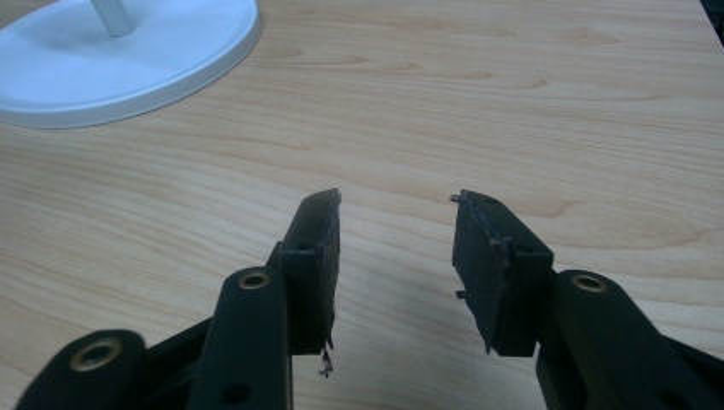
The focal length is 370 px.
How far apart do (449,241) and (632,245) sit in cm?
7.6

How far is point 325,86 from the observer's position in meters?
0.24

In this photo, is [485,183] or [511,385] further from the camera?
[485,183]

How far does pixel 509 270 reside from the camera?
7.2 cm

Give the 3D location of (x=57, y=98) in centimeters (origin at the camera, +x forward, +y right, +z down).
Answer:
(23.3, -19.3, -6.7)

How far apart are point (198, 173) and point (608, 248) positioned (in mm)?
198

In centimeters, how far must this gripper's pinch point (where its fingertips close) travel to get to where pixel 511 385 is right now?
6.9

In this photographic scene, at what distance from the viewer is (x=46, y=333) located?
14.5cm

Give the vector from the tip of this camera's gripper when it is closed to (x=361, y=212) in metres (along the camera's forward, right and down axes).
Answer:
(0.062, -0.009, -0.003)

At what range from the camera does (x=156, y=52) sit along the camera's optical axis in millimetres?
265

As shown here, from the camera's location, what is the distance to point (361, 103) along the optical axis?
228 millimetres

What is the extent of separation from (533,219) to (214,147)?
171 mm

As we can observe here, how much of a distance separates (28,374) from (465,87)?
25.0cm

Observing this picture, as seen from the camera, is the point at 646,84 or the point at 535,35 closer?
the point at 646,84

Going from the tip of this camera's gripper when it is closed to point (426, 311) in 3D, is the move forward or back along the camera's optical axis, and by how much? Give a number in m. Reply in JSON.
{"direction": "forward", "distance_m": 0.030}

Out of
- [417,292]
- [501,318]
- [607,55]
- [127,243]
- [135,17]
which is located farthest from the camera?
[135,17]

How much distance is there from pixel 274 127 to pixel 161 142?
0.07 meters

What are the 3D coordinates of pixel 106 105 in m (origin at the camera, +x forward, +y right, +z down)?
(0.224, -0.155, -0.061)

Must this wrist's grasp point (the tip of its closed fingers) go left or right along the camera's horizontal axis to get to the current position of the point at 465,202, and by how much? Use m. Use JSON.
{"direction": "right", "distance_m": 0.018}

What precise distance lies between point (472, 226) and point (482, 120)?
0.14m

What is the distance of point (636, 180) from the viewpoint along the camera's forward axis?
0.580 ft

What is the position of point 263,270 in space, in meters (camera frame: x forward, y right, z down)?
(0.074, -0.019, 0.013)

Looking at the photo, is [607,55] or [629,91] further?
[607,55]

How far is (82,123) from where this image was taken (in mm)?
228

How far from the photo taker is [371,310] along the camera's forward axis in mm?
144

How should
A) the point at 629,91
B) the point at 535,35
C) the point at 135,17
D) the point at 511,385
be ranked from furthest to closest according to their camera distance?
the point at 135,17 > the point at 535,35 > the point at 629,91 > the point at 511,385

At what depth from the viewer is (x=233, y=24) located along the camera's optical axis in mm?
283
